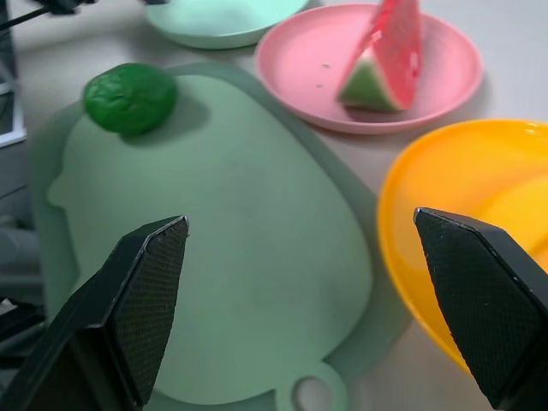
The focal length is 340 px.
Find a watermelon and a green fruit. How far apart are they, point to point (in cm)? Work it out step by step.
Watermelon: at (381, 74), depth ≈ 22.7 cm
Green fruit: at (130, 98), depth ≈ 24.9 cm
Difference across the image ≈ 17.9 cm
Depth difference = 24.9 − 22.7 = 2.2 cm
Straight-line distance = √(difference across the image² + depth difference²) = √(17.9² + 2.2²) = 18.0 cm
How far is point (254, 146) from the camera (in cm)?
26.7
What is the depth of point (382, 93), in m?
0.236
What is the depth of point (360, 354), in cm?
17.4
